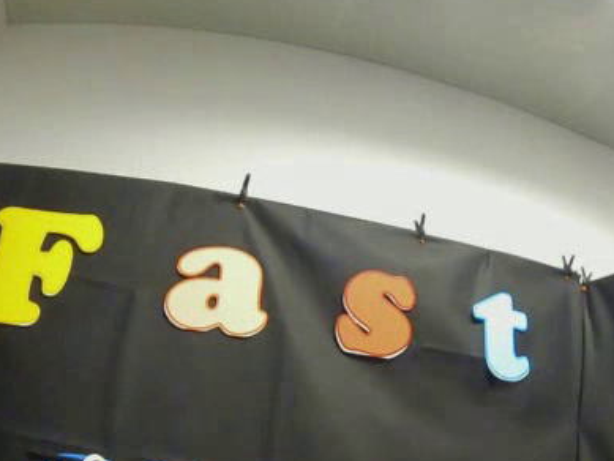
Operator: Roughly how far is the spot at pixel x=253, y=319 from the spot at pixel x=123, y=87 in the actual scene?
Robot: roughly 144.3 cm
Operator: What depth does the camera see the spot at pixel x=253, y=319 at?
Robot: roughly 111.5 cm
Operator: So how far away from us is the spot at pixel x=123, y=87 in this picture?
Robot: roughly 198.9 cm
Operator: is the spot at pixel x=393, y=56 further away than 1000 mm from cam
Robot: yes
